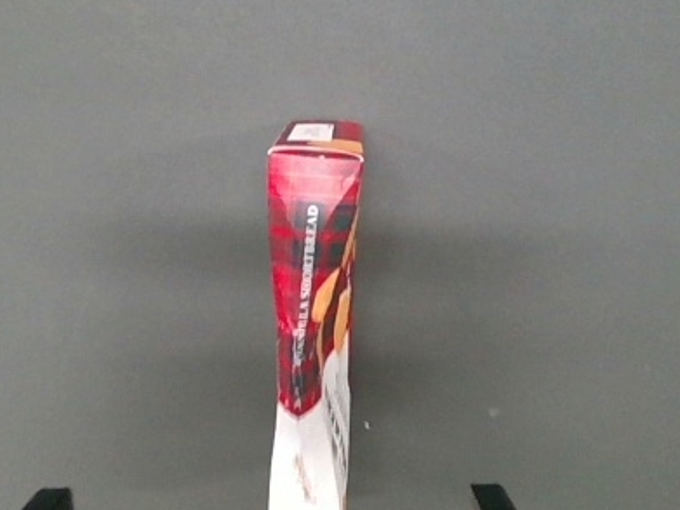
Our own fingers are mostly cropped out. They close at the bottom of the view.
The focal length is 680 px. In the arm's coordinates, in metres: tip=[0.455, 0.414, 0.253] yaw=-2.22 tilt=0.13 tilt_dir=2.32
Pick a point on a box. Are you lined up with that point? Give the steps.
Box: pixel (315, 328)
Going straight down, the gripper lands at: (293, 298)
Offset right in the picture ≈ 0.009 m
Offset up in the picture ≈ -0.016 m
Picture right, in the arm's axes = (cos(yaw), sin(yaw)) = (cos(-2.22), sin(-2.22)) = (-0.605, -0.797)
Picture up, in the arm's axes = (-sin(yaw), cos(yaw)) = (0.797, -0.605)
Move = offset right · picture right + offset up · picture up = 0.009 · (-0.605, -0.797) + (-0.016) · (0.797, -0.605) = (-0.018, 0.003) m
New position = tip + move = (0.455, 0.414) + (-0.018, 0.003) = (0.437, 0.417) m
Length of the move = √((-0.018)² + 0.003²) = 0.018 m
Lined up (within 0.02 m)? 0.018 < 0.02, so yes
